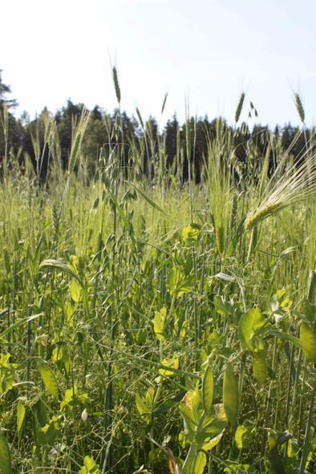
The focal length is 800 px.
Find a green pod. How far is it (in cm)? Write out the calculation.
Pixel: (231, 395)
Edge pixels: (228, 363), (234, 425)
Span in the image = √((234 − 228)² + (425 − 363)²) = 62 px
Actual span ≈ 6.6 cm
Depth = focal length × actual span / span in the image = 800 × 6.6 / 62 = 85.2 cm
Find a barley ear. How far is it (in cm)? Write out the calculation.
Pixel: (116, 84)
Edge pixels: (113, 66), (119, 103)
Span in the image = √((119 − 113)² + (103 − 66)²) = 37 px
Actual span ≈ 6.5 cm
Depth = focal length × actual span / span in the image = 800 × 6.5 / 37 = 140.5 cm
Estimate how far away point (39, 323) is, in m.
1.490
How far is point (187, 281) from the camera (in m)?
1.254
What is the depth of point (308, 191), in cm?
106.2
